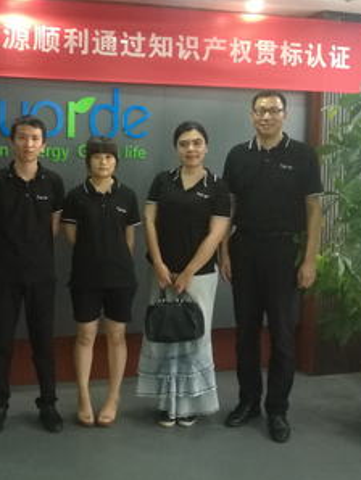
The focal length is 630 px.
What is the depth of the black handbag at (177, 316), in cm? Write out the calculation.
Edge pixels: (145, 317), (203, 316)
Real size ≈ 30.2 cm
Apparent size = √((203 − 145)² + (317 − 316)²) = 58 px
Depth = focal length × real size / apparent size = 630 × 30.2 / 58 = 328.0 cm
